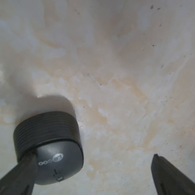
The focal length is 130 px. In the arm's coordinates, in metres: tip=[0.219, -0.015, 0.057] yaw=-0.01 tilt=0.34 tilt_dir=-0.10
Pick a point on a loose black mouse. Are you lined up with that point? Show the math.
Loose black mouse: pixel (54, 145)
Spot straight below the gripper: (78, 127)
Gap right in the picture: about -0.024 m
Gap up in the picture: about 0.003 m
Picture right, in the arm's axes = (cos(yaw), sin(yaw)) = (cos(-0.01), sin(-0.01)) = (1.000, -0.010)
Picture up, in the arm's axes = (-sin(yaw), cos(yaw)) = (0.010, 1.000)
Move = gap right * picture right + gap up * picture up = -0.024 * (1.000, -0.010) + 0.003 * (0.010, 1.000) = (-0.024, 0.003) m
Goal = tip + move = (0.219, -0.015) + (-0.024, 0.003) = (0.195, -0.012) m
Distance to move = sqrt((-0.024)^2 + 0.003^2) = 0.024 m
Lined up (within 0.02 m)? 0.024 >= 0.02, so no
